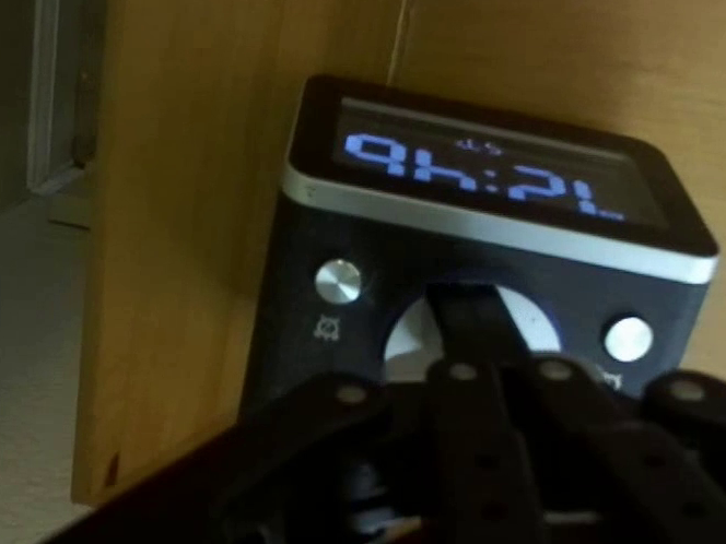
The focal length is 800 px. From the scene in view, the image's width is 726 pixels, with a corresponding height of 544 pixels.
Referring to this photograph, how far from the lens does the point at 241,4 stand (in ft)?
0.72

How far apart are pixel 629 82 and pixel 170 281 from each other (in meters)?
0.15

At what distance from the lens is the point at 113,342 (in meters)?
0.26

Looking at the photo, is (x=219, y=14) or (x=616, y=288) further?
(x=219, y=14)

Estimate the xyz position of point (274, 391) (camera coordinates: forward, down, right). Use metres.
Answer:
(0.186, 0.028, -0.021)

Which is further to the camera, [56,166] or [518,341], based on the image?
[56,166]

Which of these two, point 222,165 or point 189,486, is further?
point 222,165

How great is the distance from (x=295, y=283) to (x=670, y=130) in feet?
0.41

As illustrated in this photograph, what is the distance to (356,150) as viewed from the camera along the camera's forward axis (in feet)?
0.60

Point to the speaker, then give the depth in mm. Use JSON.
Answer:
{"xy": [491, 179], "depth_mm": 185}

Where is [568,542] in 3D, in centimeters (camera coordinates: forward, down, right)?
(9.5, 3.1, 2.3)

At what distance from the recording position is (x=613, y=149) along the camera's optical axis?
0.21 m

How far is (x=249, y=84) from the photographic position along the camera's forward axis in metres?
0.23

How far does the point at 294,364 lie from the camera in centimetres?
18.3

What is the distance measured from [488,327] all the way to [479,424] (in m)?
0.04

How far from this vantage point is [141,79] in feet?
0.75

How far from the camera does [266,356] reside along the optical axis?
7.23 inches

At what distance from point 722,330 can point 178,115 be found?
177mm
